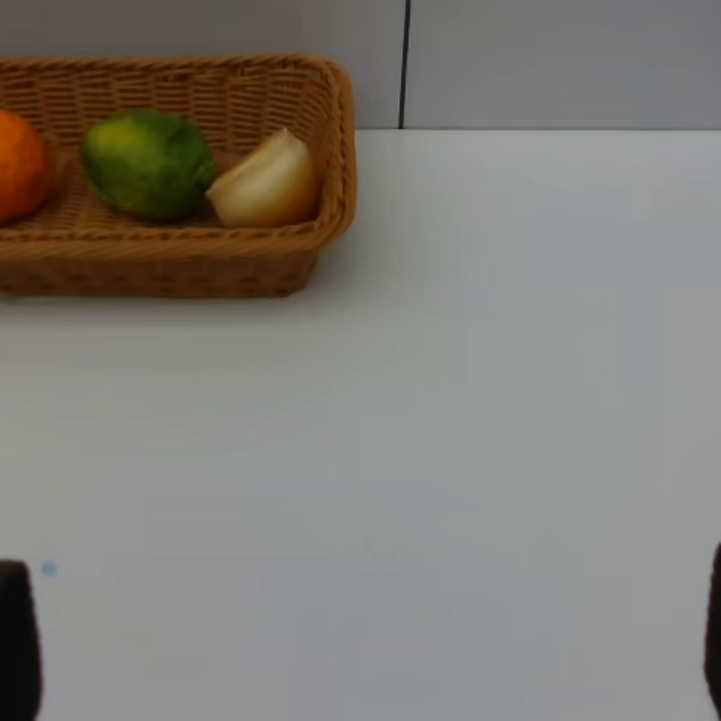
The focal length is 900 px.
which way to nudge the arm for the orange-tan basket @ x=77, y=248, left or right left
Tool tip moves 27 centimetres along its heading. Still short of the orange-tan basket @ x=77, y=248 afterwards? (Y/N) Y
